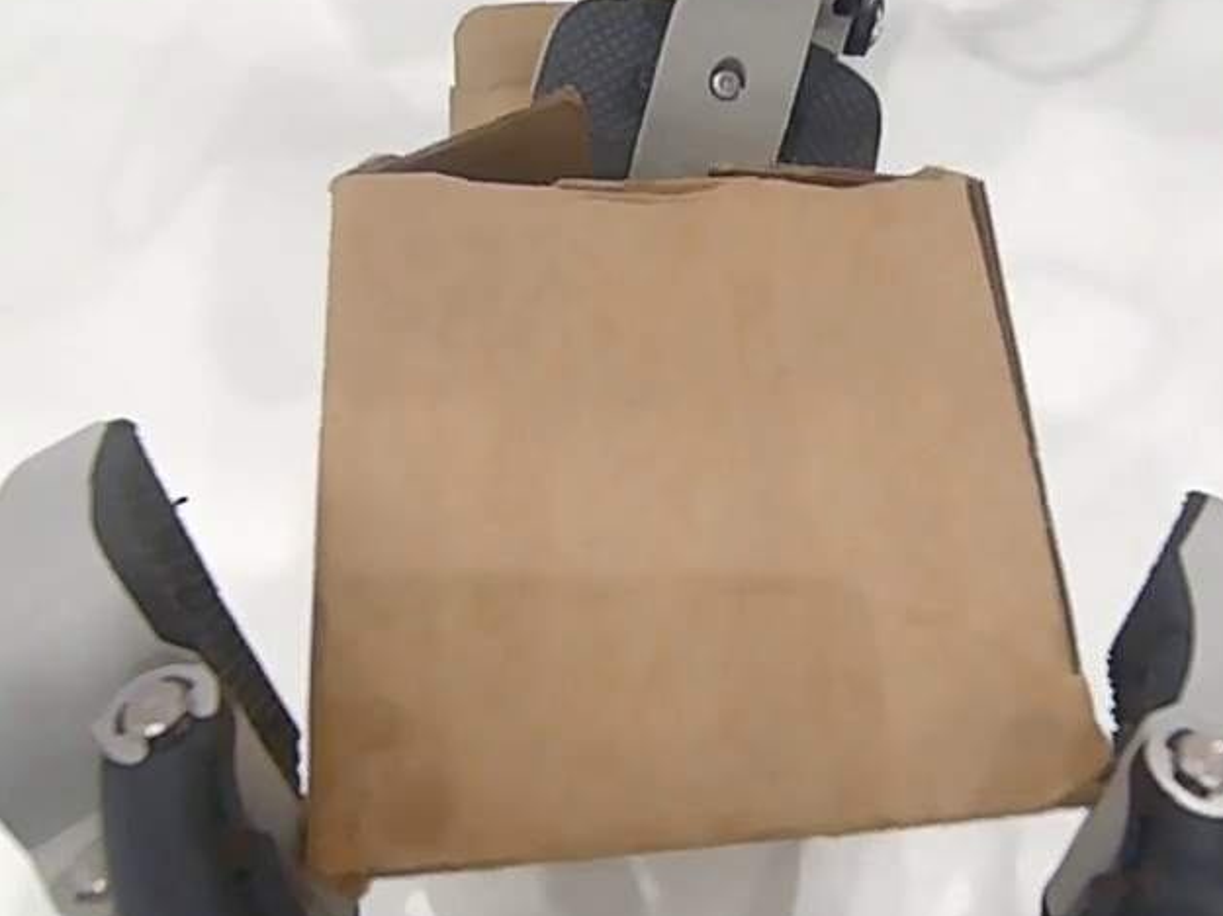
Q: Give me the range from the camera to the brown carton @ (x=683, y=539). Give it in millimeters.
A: Approximately 101 millimeters.
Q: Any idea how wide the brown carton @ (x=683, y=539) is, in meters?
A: 0.08 meters, roughly.
